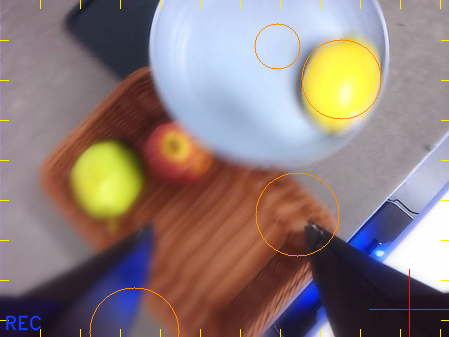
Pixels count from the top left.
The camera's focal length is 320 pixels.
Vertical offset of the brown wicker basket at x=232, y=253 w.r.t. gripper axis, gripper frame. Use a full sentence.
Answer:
In the tool frame, the up-or-down offset from the tool line to the brown wicker basket at x=232, y=253 is 0.152 m down.
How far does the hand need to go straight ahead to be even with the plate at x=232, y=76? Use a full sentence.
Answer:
The forward offset of the plate at x=232, y=76 from the gripper's fingertips along the gripper's axis is 0.174 m.
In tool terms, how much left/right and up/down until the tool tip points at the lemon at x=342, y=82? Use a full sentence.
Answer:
For the TCP to aim directly at the lemon at x=342, y=82, the required in-plane correction is 0.086 m to the right and 0.048 m up.
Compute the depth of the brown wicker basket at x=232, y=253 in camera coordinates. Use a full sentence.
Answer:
From the lens, the brown wicker basket at x=232, y=253 is about 0.374 m away.
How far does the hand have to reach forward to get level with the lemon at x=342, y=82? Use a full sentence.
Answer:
The approach depth from the fingertips to the lemon at x=342, y=82 is about 0.138 m.
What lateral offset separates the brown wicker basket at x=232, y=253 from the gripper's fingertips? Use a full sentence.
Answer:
The horizontal offset in the image from the tool tip to the brown wicker basket at x=232, y=253 is 0.003 m to the right.
